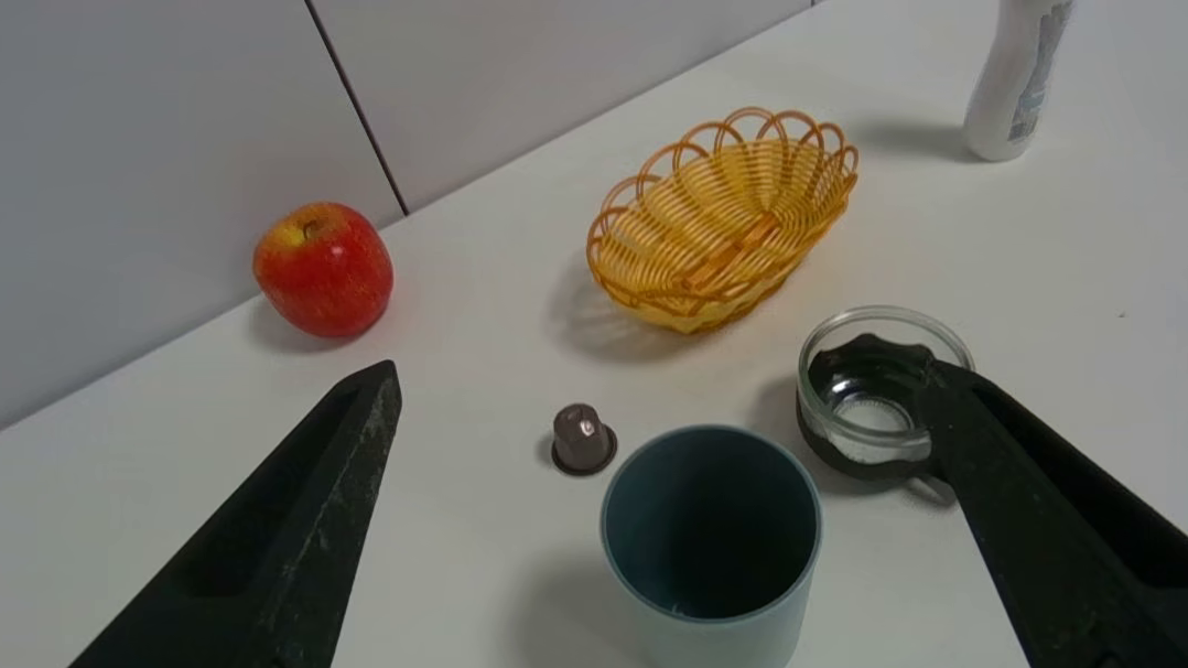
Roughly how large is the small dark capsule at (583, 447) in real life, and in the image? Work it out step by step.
Real span ≈ 3.9 cm
Opposite edges: (581, 477), (587, 404)
Span in pixels = √((587 - 581)² + (477 - 404)²) = 73 px
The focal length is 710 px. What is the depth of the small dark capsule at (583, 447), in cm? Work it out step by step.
Depth = focal length × real span / span in pixels = 710 × 3.9 / 73 = 37.9 cm
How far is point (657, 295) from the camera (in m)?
0.38
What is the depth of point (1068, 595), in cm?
8.4
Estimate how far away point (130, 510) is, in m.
0.41
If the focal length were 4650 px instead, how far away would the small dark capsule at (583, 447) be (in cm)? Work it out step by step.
Depth = focal length × real span / span in pixels = 4650 × 3.9 / 73 = 248.4 cm
